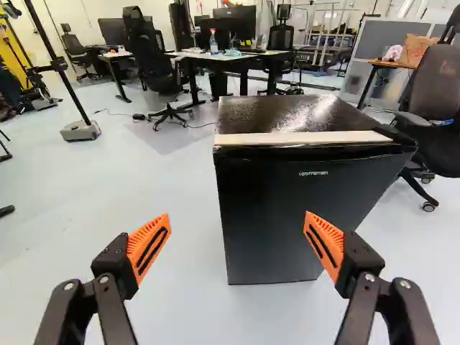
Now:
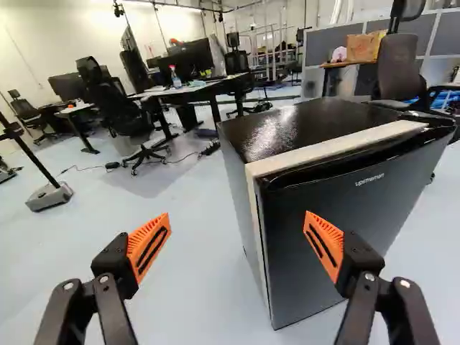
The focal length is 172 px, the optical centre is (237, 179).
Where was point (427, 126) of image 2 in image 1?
[389, 142]
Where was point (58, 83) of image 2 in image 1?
[105, 26]
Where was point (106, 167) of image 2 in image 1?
[133, 117]
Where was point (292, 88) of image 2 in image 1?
[335, 78]
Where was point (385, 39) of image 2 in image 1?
[432, 48]
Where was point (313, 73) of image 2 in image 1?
[360, 67]
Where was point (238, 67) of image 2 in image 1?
[282, 44]
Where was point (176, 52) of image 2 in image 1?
[222, 15]
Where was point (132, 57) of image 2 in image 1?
[180, 11]
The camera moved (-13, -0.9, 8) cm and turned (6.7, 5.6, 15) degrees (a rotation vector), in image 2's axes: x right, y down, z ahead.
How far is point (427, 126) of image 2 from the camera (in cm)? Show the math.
Same point in image 1: (389, 142)
Lens distortion: too large to triangulate
Depth by eye: about 36.9 cm
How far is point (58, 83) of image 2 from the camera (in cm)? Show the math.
Same point in image 1: (105, 26)
Lens distortion: too large to triangulate
Depth by eye: about 205.9 cm
